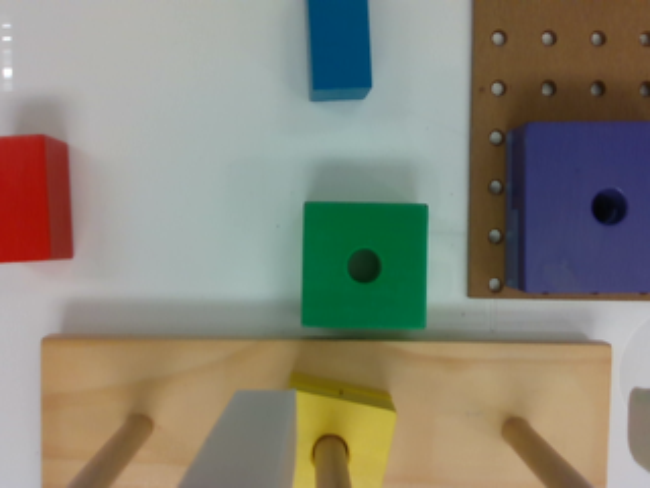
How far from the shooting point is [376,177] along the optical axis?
1.064 feet

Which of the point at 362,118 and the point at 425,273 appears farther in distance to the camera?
the point at 362,118

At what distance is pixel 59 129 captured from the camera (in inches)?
12.67

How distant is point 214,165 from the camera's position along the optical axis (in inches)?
12.72

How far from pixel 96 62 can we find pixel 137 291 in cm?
11.9

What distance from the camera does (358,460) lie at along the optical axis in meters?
0.280

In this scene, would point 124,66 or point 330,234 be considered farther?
point 124,66

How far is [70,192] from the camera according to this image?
0.322 m

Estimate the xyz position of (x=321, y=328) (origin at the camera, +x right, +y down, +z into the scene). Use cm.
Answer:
(-0.2, 4.4, 32.2)

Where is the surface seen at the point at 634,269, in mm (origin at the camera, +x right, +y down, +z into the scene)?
(144, 12, 294)

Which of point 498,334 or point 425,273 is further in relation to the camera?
point 498,334

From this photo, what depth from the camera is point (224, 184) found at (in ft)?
1.061

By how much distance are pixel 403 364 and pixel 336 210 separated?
0.277 feet

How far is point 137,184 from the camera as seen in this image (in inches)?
12.71

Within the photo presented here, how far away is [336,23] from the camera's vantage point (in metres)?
0.295

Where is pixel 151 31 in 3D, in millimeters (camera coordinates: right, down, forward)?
(-89, -108, 321)

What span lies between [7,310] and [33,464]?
82 millimetres

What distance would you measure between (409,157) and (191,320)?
14.1 cm

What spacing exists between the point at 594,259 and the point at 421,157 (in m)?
0.097

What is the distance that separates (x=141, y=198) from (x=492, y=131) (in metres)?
0.184

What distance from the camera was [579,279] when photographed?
29.5 cm
